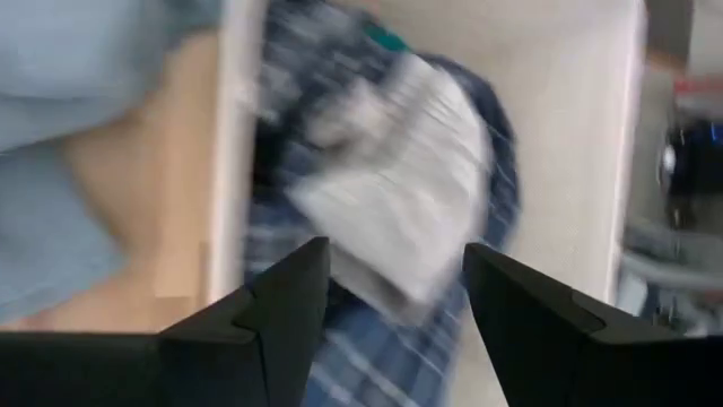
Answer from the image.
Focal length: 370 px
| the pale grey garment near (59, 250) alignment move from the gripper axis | left 252 mm / down 81 mm |
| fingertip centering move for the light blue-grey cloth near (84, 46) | left 168 mm / up 67 mm |
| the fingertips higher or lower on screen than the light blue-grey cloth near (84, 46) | lower |
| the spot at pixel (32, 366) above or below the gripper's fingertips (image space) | below |
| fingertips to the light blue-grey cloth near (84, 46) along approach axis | 130 mm |
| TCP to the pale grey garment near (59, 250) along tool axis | 164 mm |
